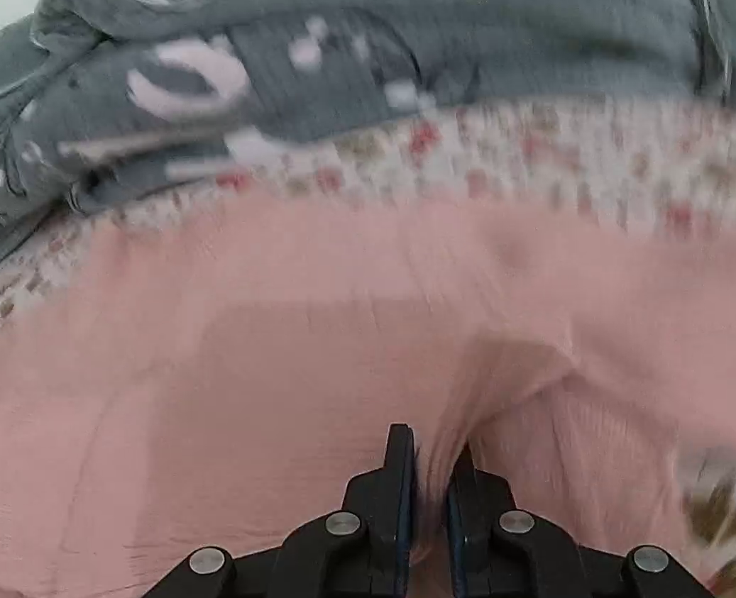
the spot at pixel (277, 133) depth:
305 millimeters
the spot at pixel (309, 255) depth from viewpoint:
231 millimeters
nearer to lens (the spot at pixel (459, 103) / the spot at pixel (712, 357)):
the spot at pixel (712, 357)
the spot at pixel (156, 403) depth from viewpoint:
178 millimeters
